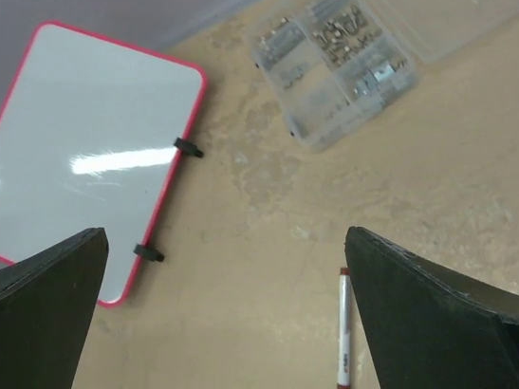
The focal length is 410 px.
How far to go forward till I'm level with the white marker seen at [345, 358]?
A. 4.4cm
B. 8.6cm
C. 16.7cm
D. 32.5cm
A
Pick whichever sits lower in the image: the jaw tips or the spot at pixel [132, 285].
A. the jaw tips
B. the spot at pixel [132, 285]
B
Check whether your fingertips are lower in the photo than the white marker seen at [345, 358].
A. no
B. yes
A
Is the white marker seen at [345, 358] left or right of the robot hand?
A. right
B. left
A
